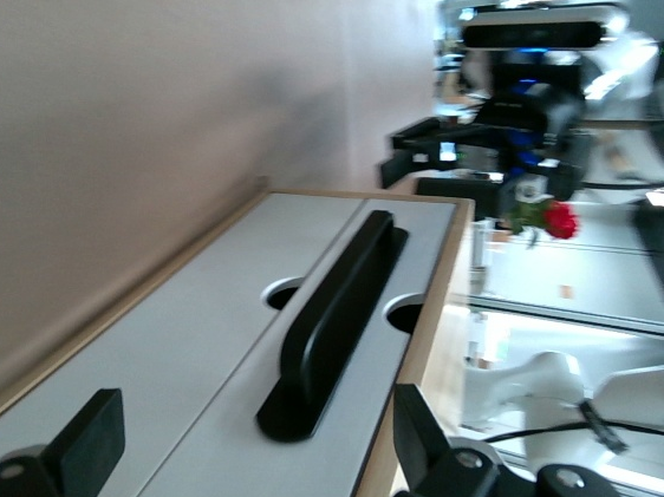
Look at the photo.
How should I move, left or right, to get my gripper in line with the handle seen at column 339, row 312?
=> right
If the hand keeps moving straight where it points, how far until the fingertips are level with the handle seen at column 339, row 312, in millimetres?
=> 96
